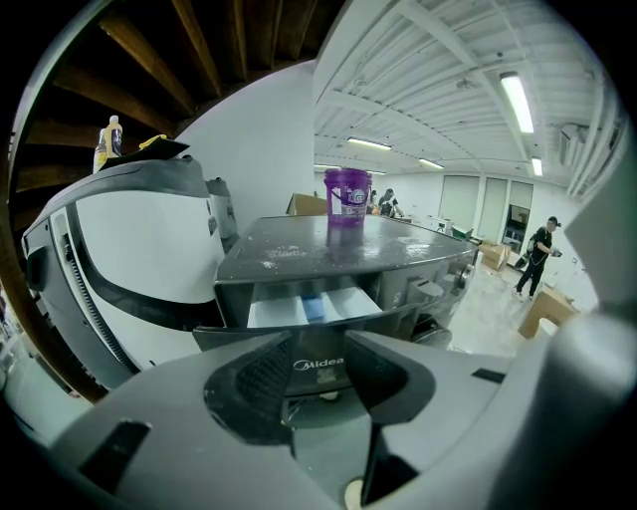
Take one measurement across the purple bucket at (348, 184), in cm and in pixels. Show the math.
True size ≈ 13.7 cm
Edges: (327, 197), (367, 197)
Size in pixels = 367 - 327 = 40 px
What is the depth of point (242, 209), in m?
1.377
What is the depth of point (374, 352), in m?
0.077
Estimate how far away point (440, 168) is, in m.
3.816
